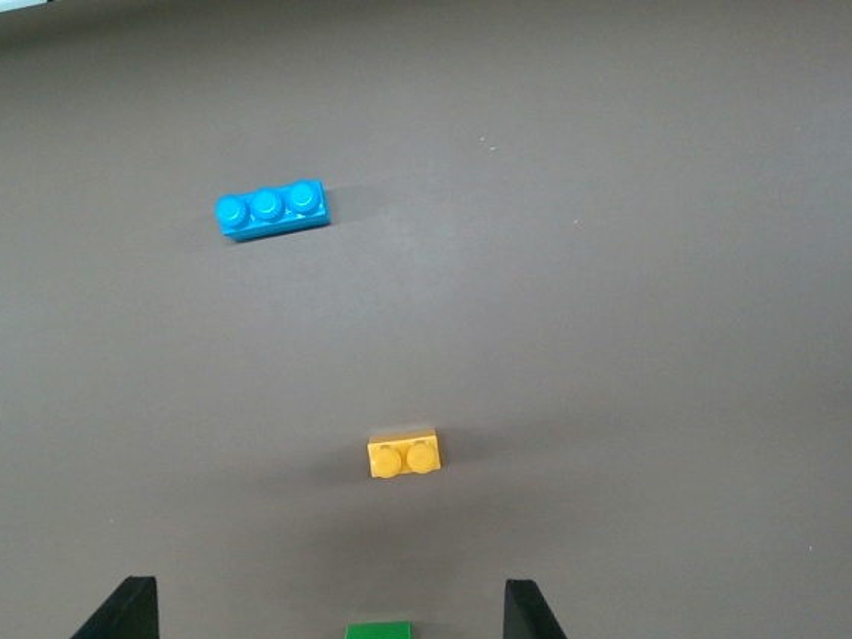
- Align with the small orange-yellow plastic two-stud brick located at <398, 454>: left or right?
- With the gripper as reference, the small orange-yellow plastic two-stud brick located at <398, 454> sits to the right.
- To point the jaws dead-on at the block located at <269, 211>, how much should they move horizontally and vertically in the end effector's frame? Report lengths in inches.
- To center the block located at <269, 211> on the tool axis, the gripper moves 3.1in left and 6.6in up.
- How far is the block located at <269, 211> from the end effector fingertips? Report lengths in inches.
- From the fingertips, the distance to the block located at <269, 211> comes to 15.9in.
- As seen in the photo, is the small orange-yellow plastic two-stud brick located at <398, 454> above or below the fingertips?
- In the photo, the small orange-yellow plastic two-stud brick located at <398, 454> is above the fingertips.
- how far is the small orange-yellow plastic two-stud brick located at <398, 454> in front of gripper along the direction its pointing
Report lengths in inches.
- Ignoring sideways offset, the small orange-yellow plastic two-stud brick located at <398, 454> is ahead of the fingertips along the gripper's axis by 13.8in.
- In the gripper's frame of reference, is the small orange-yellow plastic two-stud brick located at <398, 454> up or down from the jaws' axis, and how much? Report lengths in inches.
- For the arm to point straight at the small orange-yellow plastic two-stud brick located at <398, 454>, its up/down shift in the gripper's own frame is 1.6in down.
